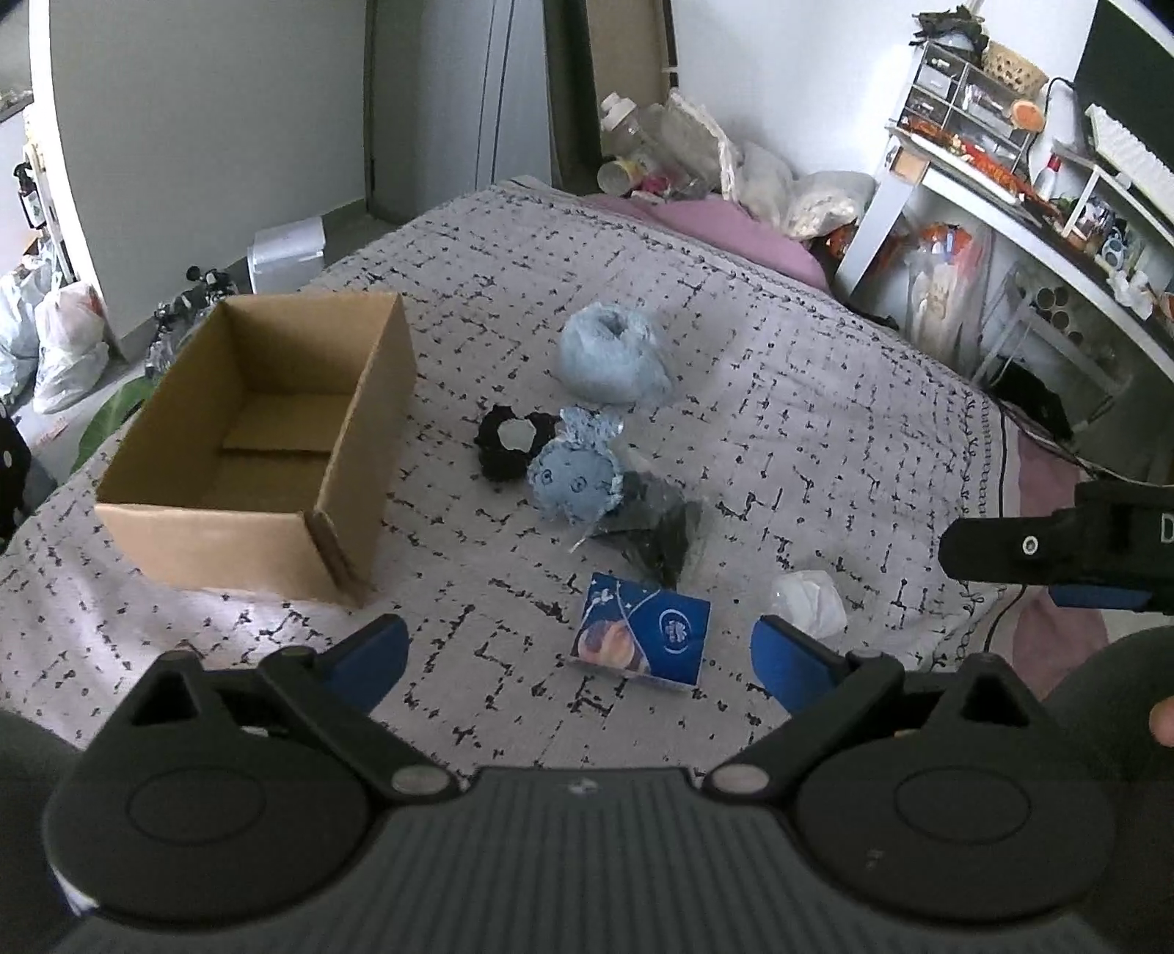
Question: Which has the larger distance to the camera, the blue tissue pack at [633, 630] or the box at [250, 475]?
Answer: The box.

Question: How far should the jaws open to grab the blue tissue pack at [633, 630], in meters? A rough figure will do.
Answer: 0.07 m.

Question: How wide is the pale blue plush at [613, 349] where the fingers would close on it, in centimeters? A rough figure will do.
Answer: 8 cm.

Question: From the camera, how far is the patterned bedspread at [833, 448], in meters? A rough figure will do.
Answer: 0.41 m.

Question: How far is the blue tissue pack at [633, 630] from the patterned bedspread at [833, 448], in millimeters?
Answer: 247 mm.

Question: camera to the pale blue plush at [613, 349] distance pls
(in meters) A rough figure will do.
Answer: 0.38 m.

